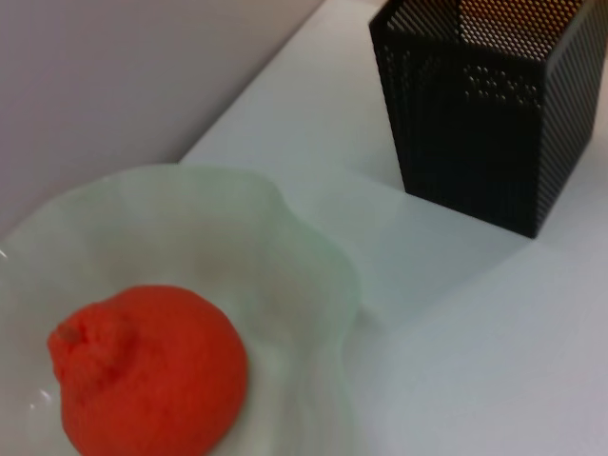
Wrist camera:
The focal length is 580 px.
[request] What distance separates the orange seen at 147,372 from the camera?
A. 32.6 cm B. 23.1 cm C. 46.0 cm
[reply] B
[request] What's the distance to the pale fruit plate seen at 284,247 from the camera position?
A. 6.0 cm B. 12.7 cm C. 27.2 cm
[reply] C
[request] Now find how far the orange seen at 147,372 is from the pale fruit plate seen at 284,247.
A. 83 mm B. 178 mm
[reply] A
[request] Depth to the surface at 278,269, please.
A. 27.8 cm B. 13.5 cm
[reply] A
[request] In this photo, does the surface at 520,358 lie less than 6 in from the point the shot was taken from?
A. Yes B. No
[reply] B
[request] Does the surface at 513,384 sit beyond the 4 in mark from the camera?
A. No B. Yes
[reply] B
